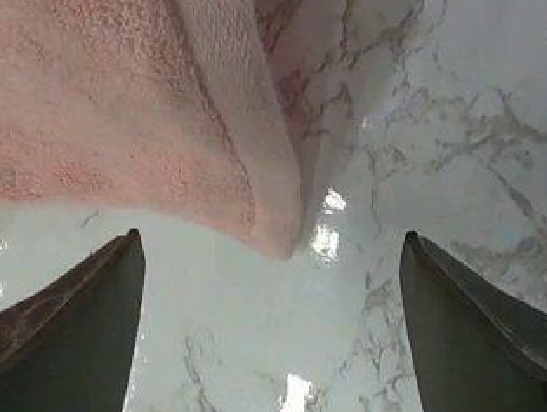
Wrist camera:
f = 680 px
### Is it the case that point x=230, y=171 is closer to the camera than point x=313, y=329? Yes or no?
Yes.

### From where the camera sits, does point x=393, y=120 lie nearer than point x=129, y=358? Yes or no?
No.

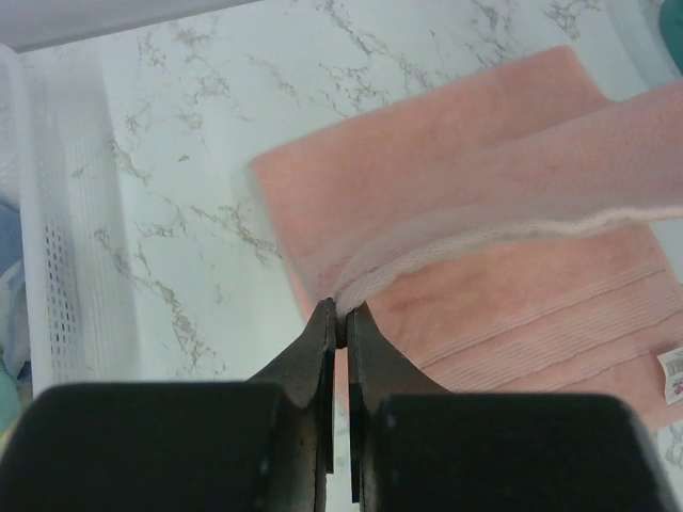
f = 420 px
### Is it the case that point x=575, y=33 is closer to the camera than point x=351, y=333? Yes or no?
No.

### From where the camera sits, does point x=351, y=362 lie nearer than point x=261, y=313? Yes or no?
Yes.

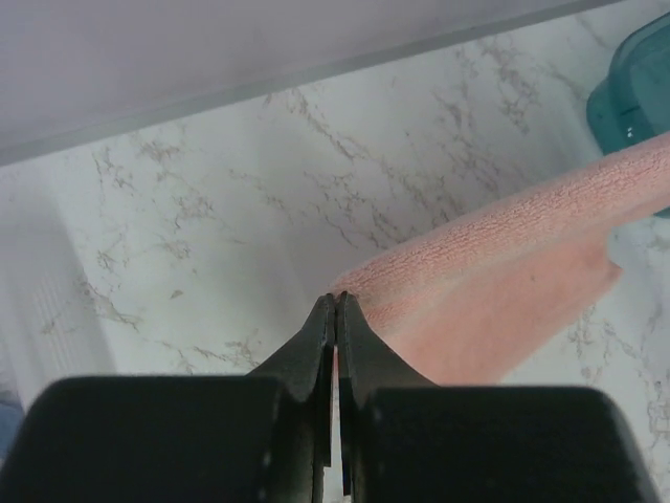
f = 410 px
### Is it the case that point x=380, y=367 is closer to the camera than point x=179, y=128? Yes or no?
Yes.

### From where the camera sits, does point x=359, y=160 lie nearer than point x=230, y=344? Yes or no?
No.

